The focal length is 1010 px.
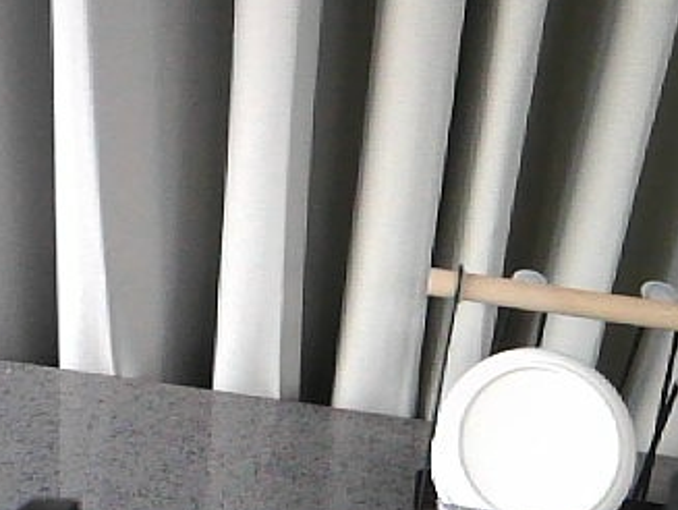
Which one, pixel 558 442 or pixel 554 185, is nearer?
pixel 558 442

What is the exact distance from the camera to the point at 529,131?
59.9cm

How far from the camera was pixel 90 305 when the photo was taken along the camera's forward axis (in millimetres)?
678

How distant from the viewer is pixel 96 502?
0.582 m

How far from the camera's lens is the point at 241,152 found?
0.619 m

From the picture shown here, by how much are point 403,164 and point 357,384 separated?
0.168 meters

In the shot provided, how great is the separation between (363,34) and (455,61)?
67 mm

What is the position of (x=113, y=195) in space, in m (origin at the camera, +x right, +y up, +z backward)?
(-0.139, 0.036, -0.641)

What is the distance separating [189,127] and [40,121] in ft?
0.336

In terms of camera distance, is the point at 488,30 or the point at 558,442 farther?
the point at 488,30

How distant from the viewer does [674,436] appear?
643mm

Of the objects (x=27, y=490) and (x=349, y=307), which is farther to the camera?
(x=349, y=307)

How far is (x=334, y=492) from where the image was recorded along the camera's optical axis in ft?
1.989

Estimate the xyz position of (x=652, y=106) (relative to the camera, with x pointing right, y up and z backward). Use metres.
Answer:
(0.173, 0.082, -0.557)

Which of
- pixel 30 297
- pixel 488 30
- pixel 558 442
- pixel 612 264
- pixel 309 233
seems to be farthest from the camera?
pixel 30 297

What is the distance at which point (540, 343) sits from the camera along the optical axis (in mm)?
585

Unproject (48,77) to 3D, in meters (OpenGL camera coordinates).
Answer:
(-0.183, 0.112, -0.665)

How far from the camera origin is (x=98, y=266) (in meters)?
0.661

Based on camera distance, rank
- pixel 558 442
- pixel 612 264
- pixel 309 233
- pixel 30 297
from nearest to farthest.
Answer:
pixel 558 442
pixel 612 264
pixel 309 233
pixel 30 297

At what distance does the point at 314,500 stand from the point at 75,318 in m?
0.210

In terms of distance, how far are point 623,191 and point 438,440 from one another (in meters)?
0.216

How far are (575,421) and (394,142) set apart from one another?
8.81 inches

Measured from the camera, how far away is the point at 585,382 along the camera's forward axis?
432 mm
